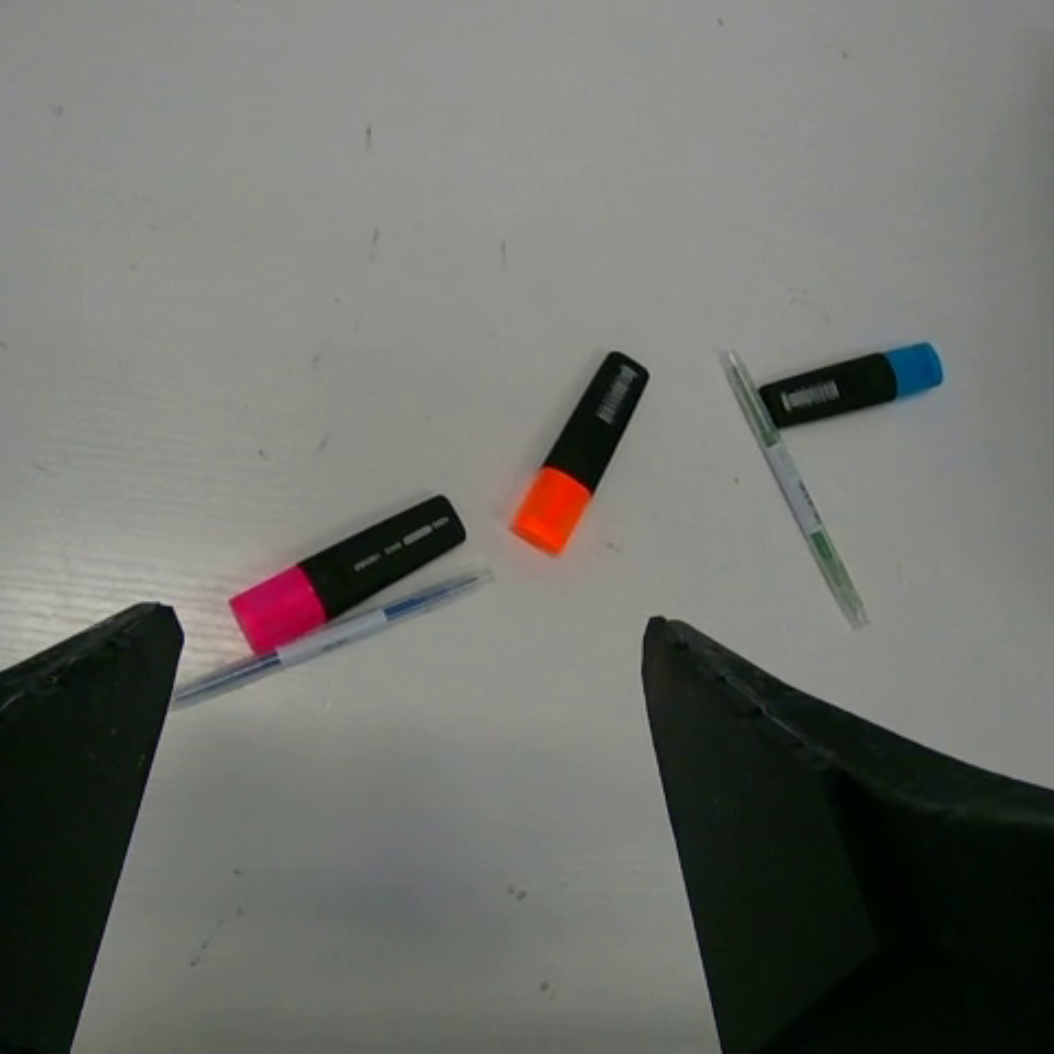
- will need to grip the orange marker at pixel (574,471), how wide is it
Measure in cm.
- 2.5 cm
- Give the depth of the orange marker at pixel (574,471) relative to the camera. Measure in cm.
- That's 39.2 cm.
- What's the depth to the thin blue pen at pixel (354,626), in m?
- Around 0.367 m.
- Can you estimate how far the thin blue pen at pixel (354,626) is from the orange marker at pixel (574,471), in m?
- approx 0.121 m
